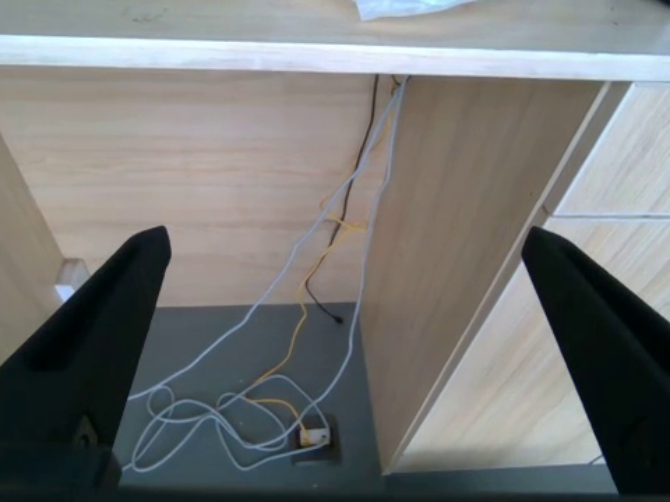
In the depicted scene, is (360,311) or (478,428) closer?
(478,428)

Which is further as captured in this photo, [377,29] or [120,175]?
[120,175]

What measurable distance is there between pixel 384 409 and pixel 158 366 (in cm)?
59.5

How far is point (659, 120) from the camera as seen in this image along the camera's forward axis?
33.6cm

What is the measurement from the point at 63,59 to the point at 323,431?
1.028m

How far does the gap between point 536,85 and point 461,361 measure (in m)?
0.348

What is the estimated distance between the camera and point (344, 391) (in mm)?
1198

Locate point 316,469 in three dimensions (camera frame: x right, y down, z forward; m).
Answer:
(-0.044, 0.508, 1.079)

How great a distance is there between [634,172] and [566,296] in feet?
1.067

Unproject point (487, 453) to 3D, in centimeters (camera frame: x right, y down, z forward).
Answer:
(29.6, 39.5, 91.5)

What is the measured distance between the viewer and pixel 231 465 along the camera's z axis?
1.073m

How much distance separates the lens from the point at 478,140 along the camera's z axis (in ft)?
1.906

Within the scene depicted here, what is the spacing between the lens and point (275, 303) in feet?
4.390

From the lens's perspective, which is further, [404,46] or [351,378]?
[351,378]

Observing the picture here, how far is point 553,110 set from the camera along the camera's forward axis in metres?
0.419

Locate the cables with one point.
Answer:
(275,377)

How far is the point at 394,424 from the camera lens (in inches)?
38.05

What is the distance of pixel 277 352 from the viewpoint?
124.8 cm
